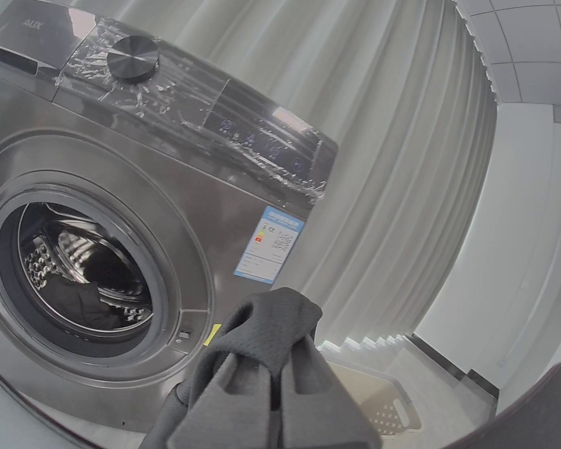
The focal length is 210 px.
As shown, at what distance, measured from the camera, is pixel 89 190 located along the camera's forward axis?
0.19 meters

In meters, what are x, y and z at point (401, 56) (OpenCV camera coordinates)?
(0.628, -0.832, 0.768)

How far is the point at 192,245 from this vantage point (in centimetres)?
25.7

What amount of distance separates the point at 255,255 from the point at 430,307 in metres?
2.38

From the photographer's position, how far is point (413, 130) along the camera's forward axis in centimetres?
92.2

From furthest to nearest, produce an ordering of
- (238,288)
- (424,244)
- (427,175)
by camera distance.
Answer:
(424,244)
(427,175)
(238,288)

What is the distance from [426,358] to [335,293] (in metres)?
1.58

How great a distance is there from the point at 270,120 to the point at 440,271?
2126 mm

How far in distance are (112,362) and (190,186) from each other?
0.35 metres

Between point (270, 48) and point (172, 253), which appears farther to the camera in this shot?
point (270, 48)

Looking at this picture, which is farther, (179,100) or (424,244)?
(424,244)

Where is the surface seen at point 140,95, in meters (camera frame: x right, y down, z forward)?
(-0.150, -0.137, 0.169)

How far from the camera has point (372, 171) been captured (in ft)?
2.92

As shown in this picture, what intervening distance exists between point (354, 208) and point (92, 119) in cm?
93.8

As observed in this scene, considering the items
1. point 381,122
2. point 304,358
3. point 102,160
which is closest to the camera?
point 304,358

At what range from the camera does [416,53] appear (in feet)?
2.55

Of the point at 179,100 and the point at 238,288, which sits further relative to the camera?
the point at 238,288

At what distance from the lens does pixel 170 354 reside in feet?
0.99

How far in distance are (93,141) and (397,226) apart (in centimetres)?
127.3

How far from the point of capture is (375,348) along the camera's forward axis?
4.788ft

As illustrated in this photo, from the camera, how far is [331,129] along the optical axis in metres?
0.74

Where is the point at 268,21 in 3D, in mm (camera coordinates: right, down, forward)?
(-32, -695, 518)

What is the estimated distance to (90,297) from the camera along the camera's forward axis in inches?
13.14
